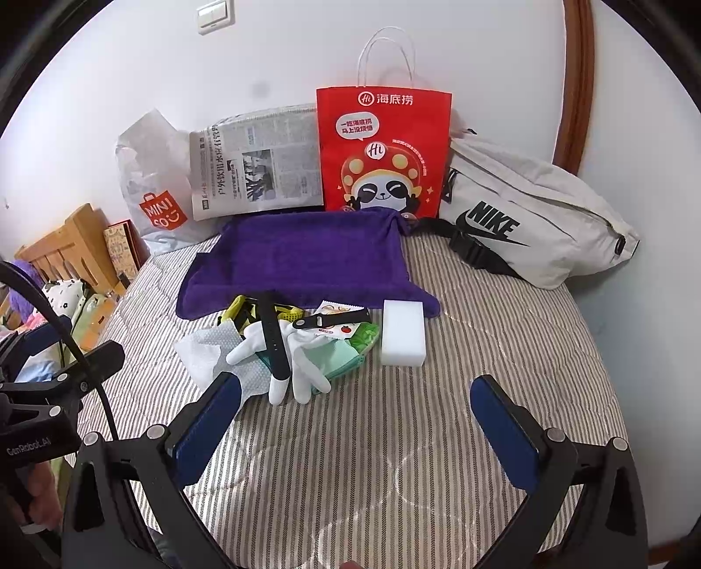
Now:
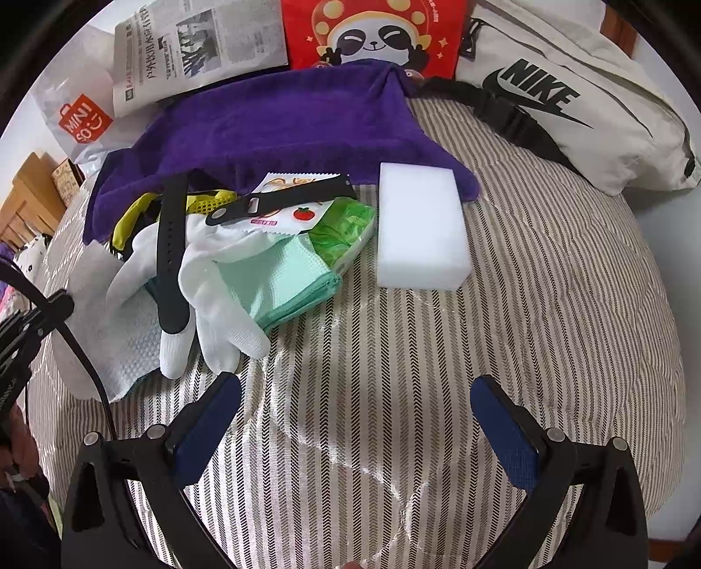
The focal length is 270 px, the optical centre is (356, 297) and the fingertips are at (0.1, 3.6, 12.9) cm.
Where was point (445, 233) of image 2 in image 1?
[415, 335]
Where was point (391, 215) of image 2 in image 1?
[388, 329]
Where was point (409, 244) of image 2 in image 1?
[396, 343]
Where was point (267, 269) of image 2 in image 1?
[326, 353]
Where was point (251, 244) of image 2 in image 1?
[320, 341]
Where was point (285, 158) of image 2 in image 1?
[331, 292]
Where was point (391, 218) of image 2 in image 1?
[388, 331]
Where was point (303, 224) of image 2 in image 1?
[346, 334]
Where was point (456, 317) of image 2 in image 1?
[421, 380]
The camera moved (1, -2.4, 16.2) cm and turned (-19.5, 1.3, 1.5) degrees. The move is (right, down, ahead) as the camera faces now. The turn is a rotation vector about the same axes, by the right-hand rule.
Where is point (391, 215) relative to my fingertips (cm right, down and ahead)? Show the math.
Same point in image 1: (388, 329)
Lens distortion: too large to triangulate
Depth ≈ 14.4 cm
Right of the camera ≈ 1.9 cm
Down from the camera ≈ -4.6 cm
From the fingertips = (right, down, depth) - fingertips = (1.9, -4.6, 14.4) - (0.1, 3.6, 12.9) = (1.8, -8.2, 1.5) cm
Between the fingers? no
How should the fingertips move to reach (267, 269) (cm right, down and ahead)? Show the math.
Same point in image 1: (326, 353)
Lens distortion: too large to triangulate
Depth ≈ 13.6 cm
Right of the camera ≈ -4.7 cm
Down from the camera ≈ -1.5 cm
From the fingertips = (right, down, depth) - fingertips = (-4.7, -1.5, 13.6) - (0.1, 3.6, 12.9) = (-4.8, -5.1, 0.7) cm
Between the fingers? no
